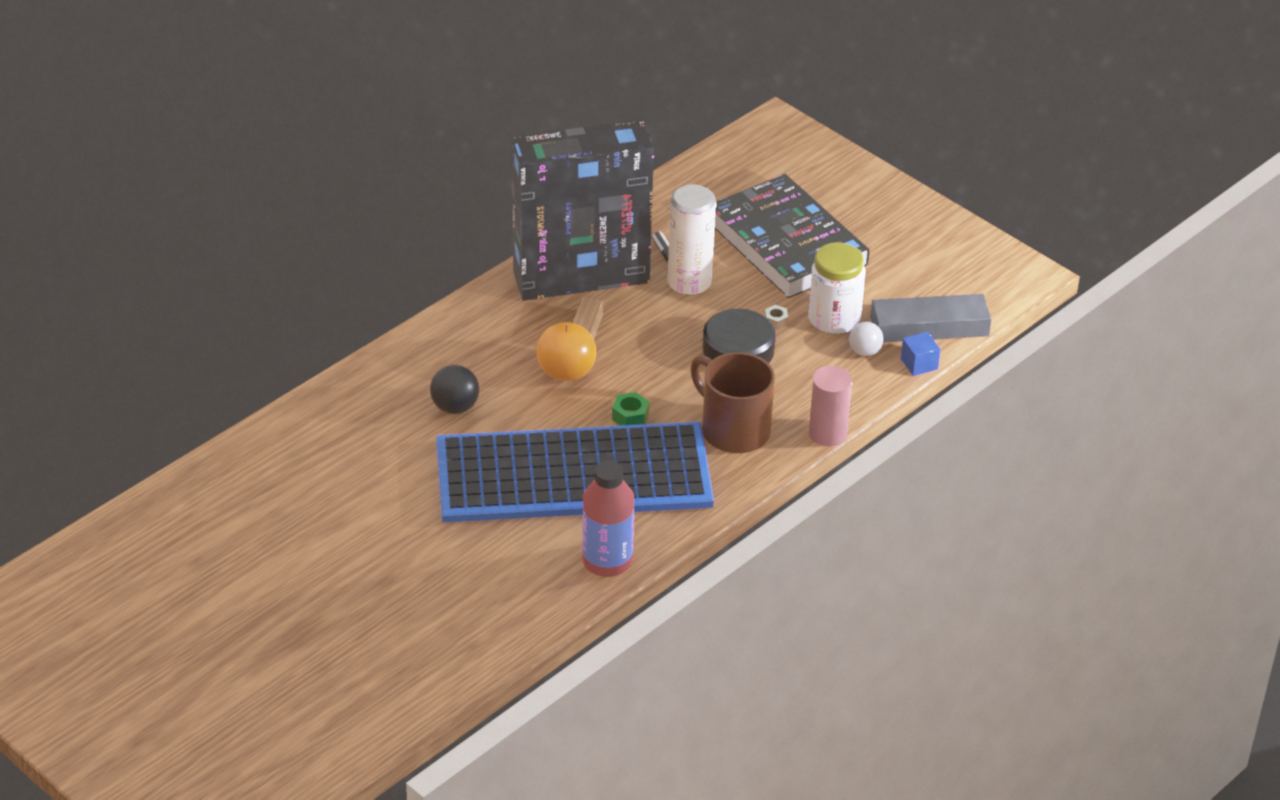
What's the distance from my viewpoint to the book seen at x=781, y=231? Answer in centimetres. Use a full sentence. From the lens, the book seen at x=781, y=231 is about 351 cm away.
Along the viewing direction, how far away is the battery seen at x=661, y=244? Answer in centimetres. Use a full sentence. The distance from the camera to the battery seen at x=661, y=244 comes out to 351 cm.
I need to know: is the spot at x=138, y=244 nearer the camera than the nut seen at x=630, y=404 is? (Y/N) N
